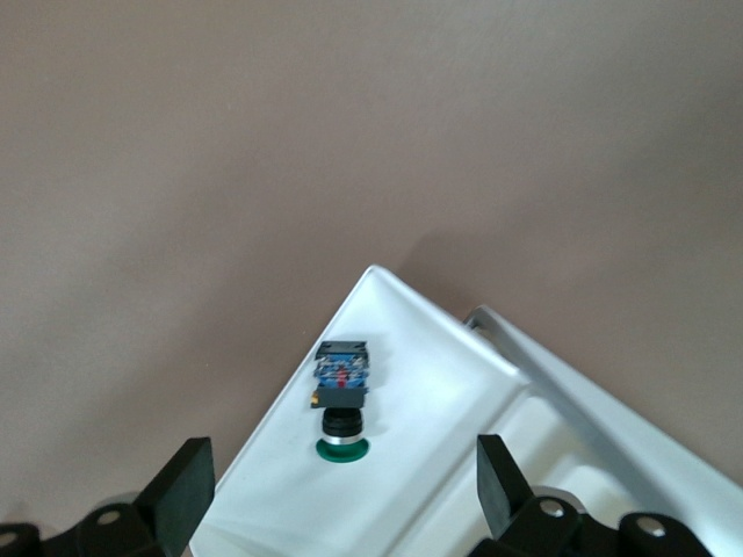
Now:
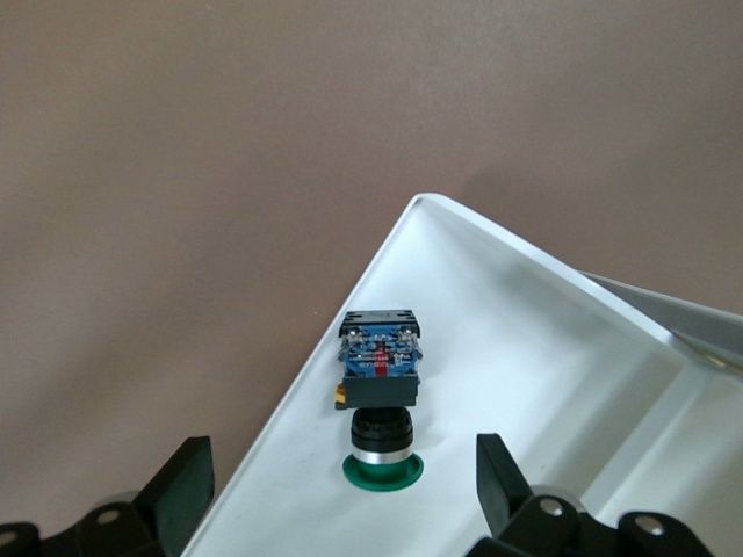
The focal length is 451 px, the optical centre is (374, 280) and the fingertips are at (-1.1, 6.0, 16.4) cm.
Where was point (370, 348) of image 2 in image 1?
[334, 369]
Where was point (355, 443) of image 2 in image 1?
[324, 431]
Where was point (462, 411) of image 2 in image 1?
[401, 411]
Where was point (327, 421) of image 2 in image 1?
[307, 415]
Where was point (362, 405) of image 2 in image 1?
[329, 406]
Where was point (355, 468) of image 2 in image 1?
[324, 447]
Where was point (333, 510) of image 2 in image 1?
[309, 474]
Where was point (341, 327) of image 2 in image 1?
[317, 354]
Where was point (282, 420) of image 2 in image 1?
[275, 414]
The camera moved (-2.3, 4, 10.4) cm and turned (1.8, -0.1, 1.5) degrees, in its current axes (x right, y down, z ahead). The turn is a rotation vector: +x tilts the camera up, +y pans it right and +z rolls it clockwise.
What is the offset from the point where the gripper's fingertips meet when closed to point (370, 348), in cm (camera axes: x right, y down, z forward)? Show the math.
In image 1: (334, 369)
Lens distortion: small
Corrected for the turn = (334, 369) rotated by (-1.8, 0.1, -1.5) degrees = (337, 385)
Shift in y = 385 - 348 = 37 px
Pixels from centre = 385 - 280 = 105 px
Depth = (focal length * move down - pixels from centre * move ahead) / shift = (451 * 4 - 105 * 10.4) / 37 = (1804 - 1092) / 37 = 712 / 37 = 19.2 cm
Right of the camera = (x - centre x) * depth / focal length = (370 - 374) * 19.2 / 451 = -0.2 cm
Down from the camera = (y - centre y) * depth / focal length = (348 - 280) * 19.2 / 451 = 2.9 cm
Offset = (right, down, depth) - fingertips = (-0.2, 2.9, 19.2) - (-1.1, 6.0, 16.4) = (0.9, -3.1, 2.8) cm
Is that point where the fingertips would close? no
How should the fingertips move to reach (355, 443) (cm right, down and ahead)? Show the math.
In image 1: (324, 431)
Lens distortion: small
Corrected for the turn = (324, 431) rotated by (-1.8, 0.1, -1.5) degrees = (328, 448)
Shift in x = 328 - 355 = -27 px
Pixels from centre = 328 - 374 = -46 px
Depth = (focal length * move right - pixels from centre * move ahead) / shift = (451 * (-2.3) - (-46) * 10.4) / (-27) = (-1037.3 - (-478.4)) / (-27) = -558.9 / (-27) = 20.7 cm
Right of the camera = (x - centre x) * depth / focal length = (355 - 374) * 20.7 / 451 = -0.9 cm
Down from the camera = (y - centre y) * depth / focal length = (443 - 280) * 20.7 / 451 = 7.5 cm
Offset = (right, down, depth) - fingertips = (-0.9, 7.5, 20.7) - (-1.1, 6.0, 16.4) = (0.2, 1.5, 4.3) cm
Is that point where the fingertips would close? no
